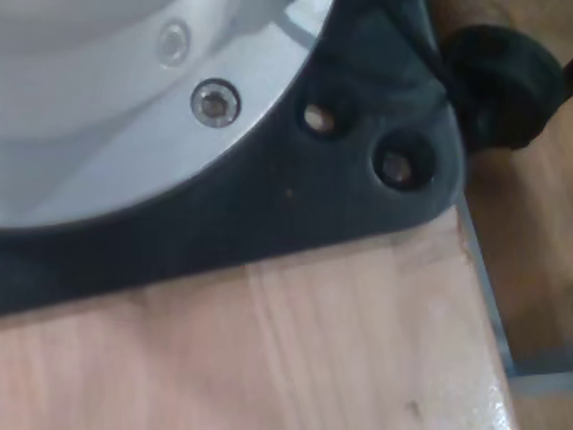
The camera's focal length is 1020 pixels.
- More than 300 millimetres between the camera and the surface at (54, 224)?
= nope
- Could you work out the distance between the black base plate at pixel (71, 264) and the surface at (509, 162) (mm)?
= 1006
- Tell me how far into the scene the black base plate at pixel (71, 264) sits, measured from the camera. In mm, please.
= 165
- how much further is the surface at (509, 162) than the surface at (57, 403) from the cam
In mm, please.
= 952
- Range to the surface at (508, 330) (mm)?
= 1101
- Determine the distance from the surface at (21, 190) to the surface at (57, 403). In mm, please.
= 43
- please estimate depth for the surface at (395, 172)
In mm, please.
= 195
